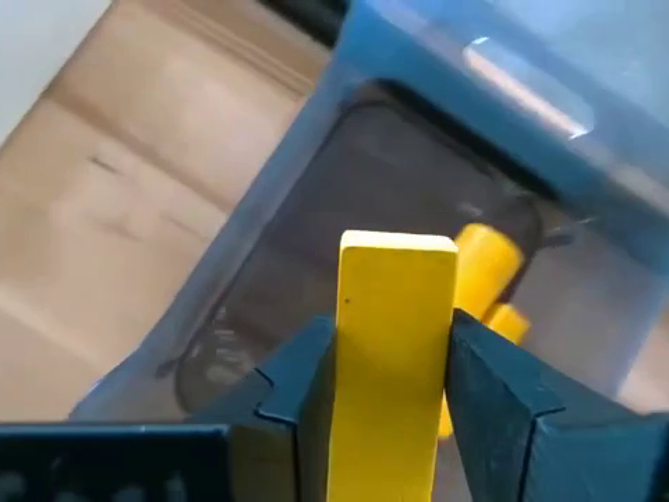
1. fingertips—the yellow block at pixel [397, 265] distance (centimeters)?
Approximately 2.4 cm.
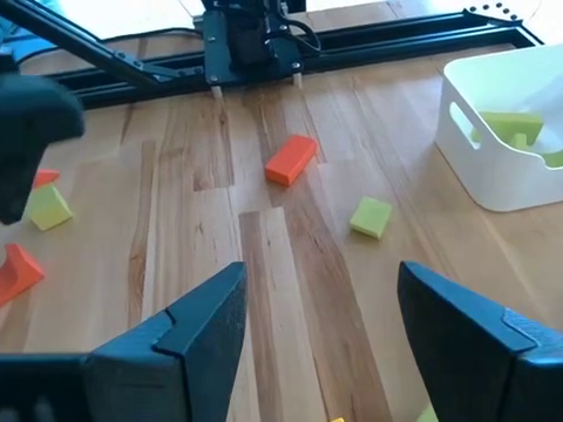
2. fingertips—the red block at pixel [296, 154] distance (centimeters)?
Approximately 30.7 cm.
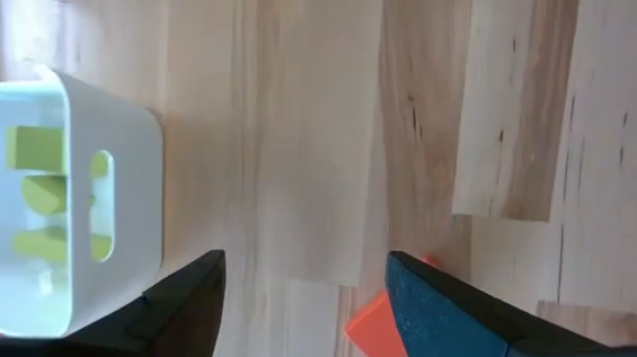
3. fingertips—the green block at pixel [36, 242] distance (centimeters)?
Approximately 22.3 cm.
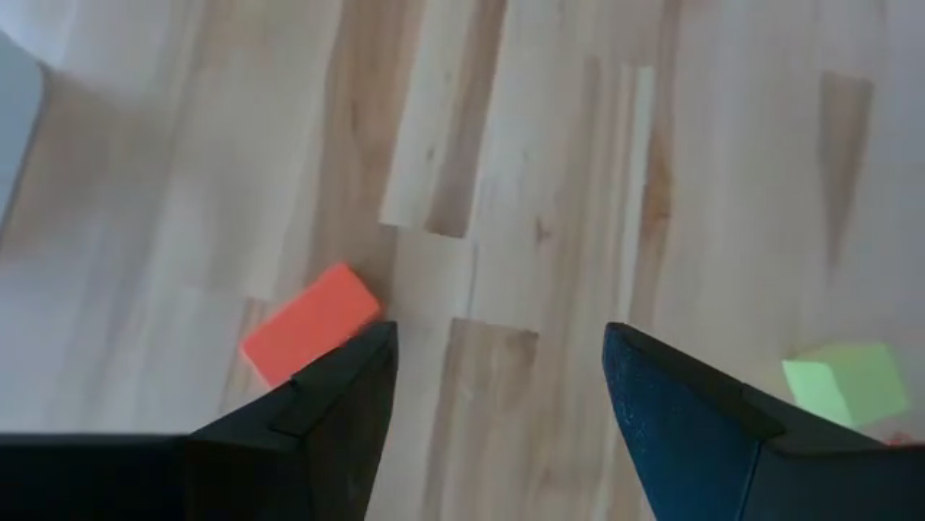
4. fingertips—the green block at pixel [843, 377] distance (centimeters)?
Approximately 19.0 cm.
